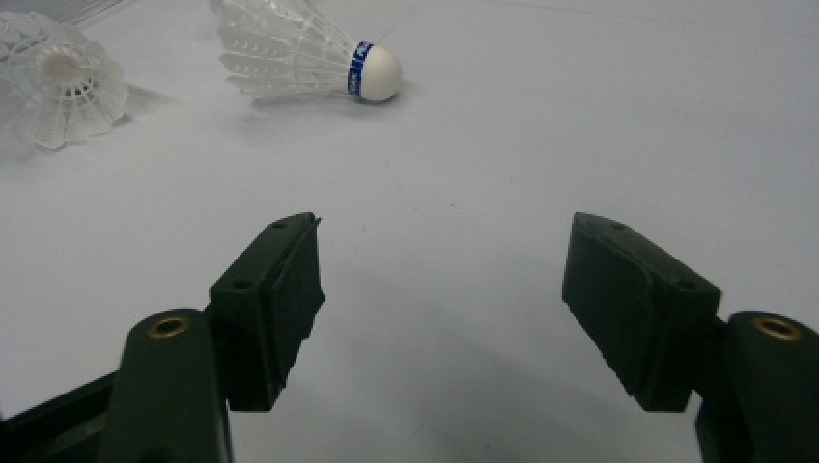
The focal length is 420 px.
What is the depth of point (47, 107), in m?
0.230
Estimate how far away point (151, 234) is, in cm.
17.1
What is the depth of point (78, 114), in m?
0.235
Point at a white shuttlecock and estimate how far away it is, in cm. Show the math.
Position in the image: (64, 89)
Endpoints: (63, 26), (63, 143)
Size in pixels = 143 - 26 = 117 px
Actual size ~ 5.9 cm
Depth = focal length * actual size / size in pixels = 420 * 5.9 / 117 = 21.2 cm
